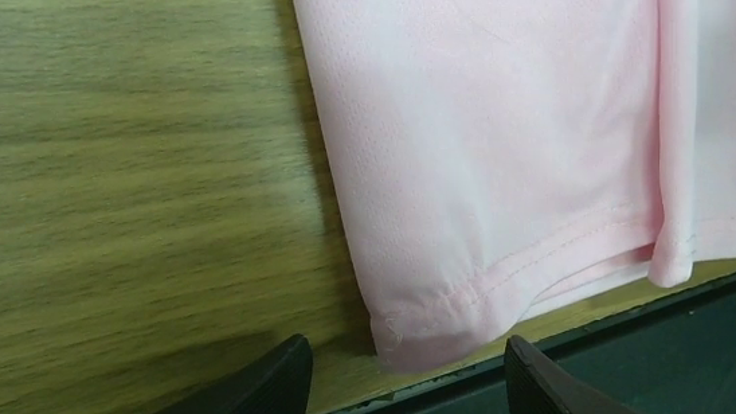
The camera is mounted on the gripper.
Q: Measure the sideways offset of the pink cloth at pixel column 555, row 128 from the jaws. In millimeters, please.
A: 50 millimeters right
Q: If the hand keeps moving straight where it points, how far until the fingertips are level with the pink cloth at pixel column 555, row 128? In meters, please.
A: 0.074 meters
